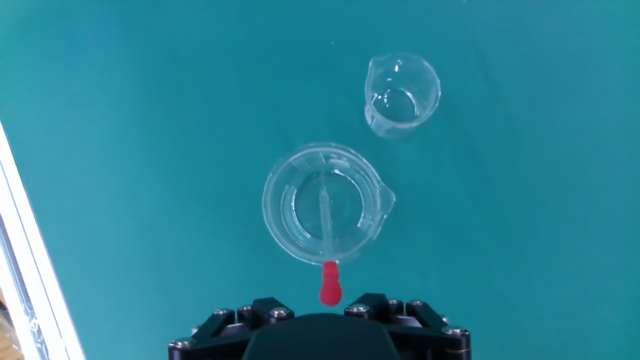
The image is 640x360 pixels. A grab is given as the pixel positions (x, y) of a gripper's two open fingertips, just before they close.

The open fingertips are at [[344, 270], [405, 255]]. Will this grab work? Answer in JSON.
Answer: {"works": false, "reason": "finger_hits_object"}

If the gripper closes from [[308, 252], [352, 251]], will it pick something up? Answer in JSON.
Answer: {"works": false, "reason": "slips"}

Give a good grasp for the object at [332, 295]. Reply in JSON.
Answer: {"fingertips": [[307, 278], [356, 274]]}

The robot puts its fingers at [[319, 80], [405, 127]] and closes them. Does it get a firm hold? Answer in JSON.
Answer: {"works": false, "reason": "finger_hits_object"}

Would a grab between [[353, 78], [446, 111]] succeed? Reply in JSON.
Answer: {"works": true}

